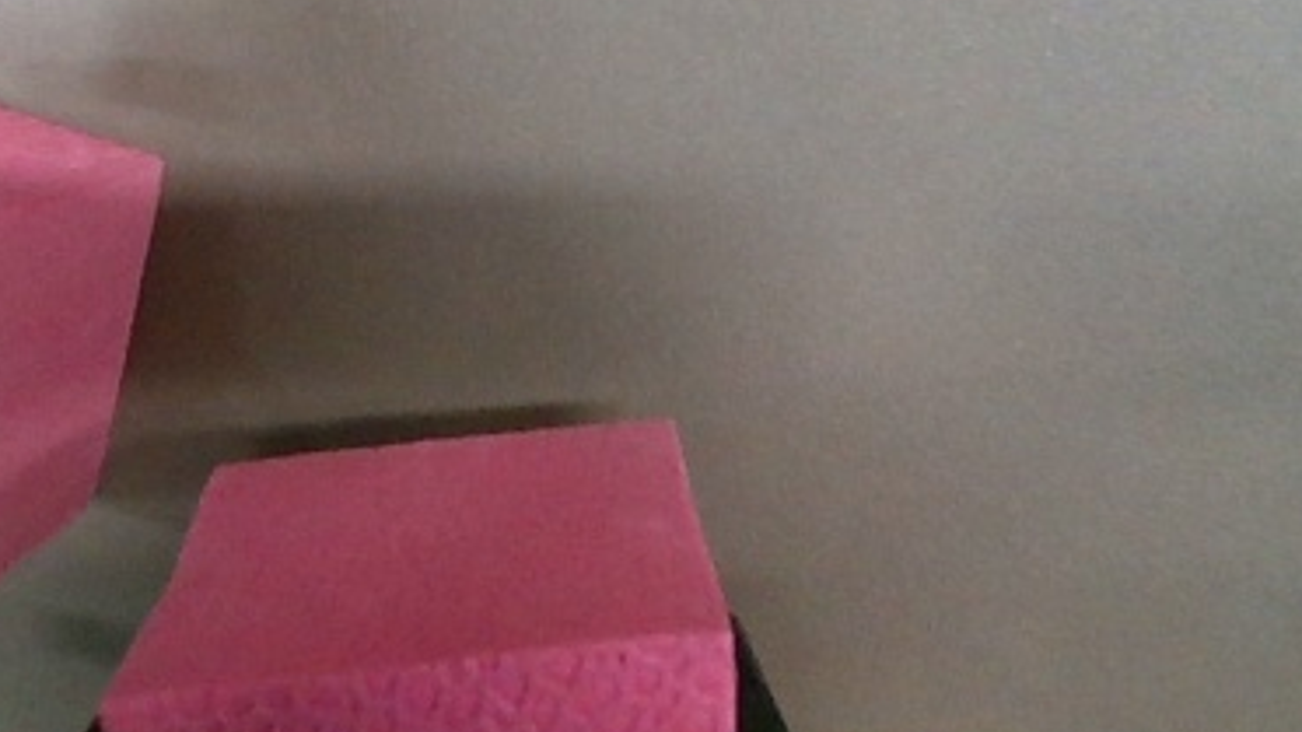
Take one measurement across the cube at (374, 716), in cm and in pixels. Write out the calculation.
Actual size: about 5.8 cm
Opposite edges: (99, 716), (740, 716)
Size in pixels = 740 - 99 = 641 px
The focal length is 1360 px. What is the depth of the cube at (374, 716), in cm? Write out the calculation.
Distance from the camera = focal length * actual size / size in pixels = 1360 * 5.8 / 641 = 12.3 cm
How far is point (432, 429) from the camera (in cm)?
21.0
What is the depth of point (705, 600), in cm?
12.9
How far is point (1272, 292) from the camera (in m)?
0.186
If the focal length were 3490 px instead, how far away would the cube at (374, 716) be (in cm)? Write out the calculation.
Distance from the camera = focal length * actual size / size in pixels = 3490 * 5.8 / 641 = 31.6 cm
